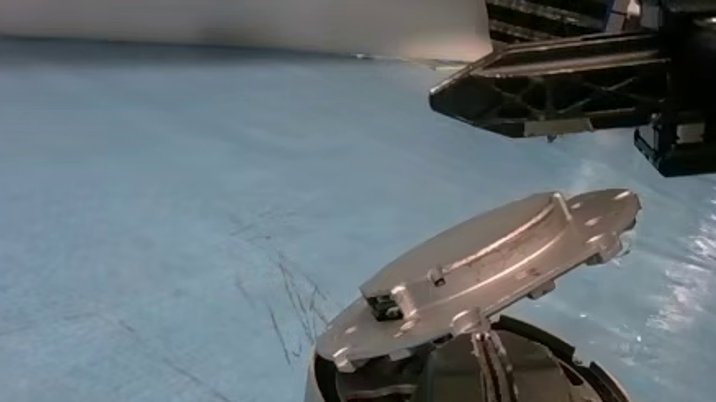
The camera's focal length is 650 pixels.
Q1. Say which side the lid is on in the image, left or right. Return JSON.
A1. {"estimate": "right"}

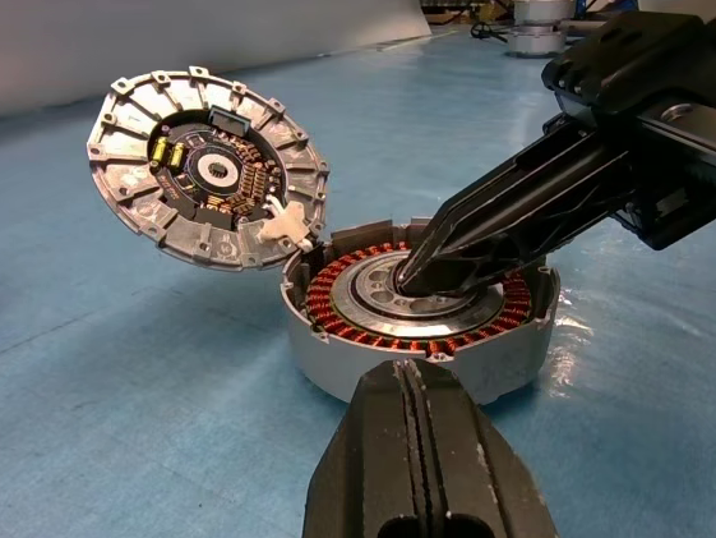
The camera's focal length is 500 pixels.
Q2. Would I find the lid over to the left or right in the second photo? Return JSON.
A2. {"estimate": "left"}

